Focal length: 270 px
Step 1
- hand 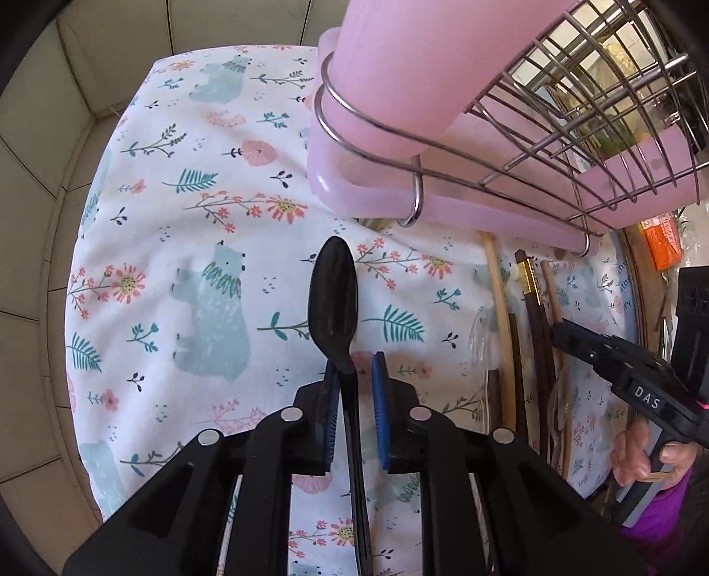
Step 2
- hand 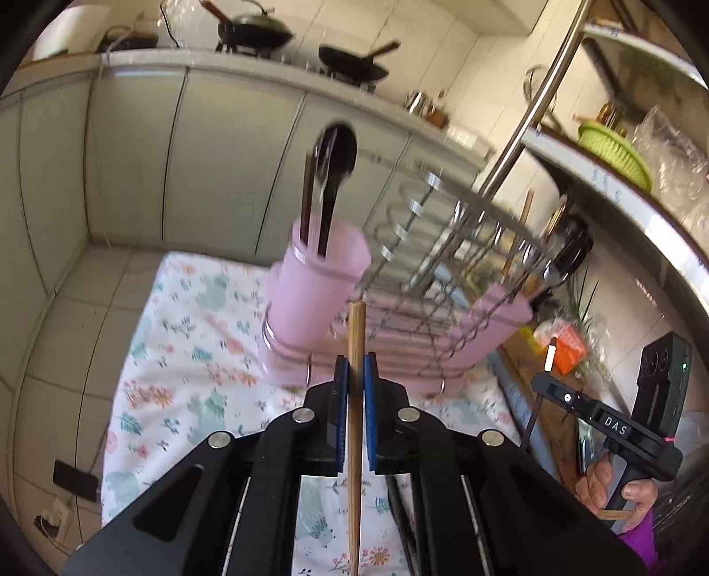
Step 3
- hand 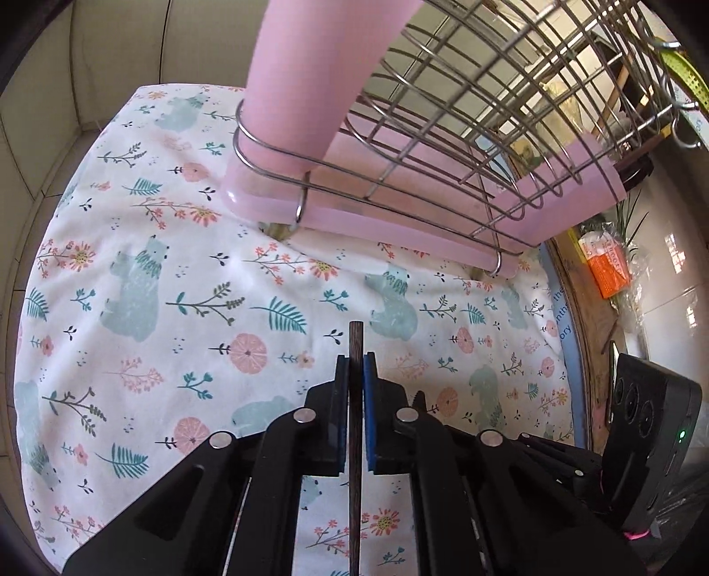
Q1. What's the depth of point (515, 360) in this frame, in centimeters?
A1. Close to 22.9 centimeters.

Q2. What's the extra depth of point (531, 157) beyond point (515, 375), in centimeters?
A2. Around 15.1 centimeters, I think.

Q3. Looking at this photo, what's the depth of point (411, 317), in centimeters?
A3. Estimated at 19.1 centimeters.

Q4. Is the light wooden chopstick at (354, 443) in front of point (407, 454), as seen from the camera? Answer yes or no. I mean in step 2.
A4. No.

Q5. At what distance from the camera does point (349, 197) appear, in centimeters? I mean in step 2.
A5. Maybe 97.1 centimeters.

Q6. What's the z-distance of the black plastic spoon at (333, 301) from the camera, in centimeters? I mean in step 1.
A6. About 11.7 centimeters from the camera.

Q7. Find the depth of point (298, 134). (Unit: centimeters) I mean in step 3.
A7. Roughly 11.7 centimeters from the viewpoint.

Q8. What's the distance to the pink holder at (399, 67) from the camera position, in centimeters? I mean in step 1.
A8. 6.2 centimeters.

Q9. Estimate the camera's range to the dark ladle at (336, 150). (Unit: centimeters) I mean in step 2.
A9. That's 17.9 centimeters.

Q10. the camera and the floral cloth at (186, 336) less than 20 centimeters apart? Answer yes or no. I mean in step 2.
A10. No.

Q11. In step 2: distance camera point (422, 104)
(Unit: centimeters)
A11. Around 101.7 centimeters.

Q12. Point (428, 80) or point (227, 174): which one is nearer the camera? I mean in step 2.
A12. Point (227, 174) is the nearer one.

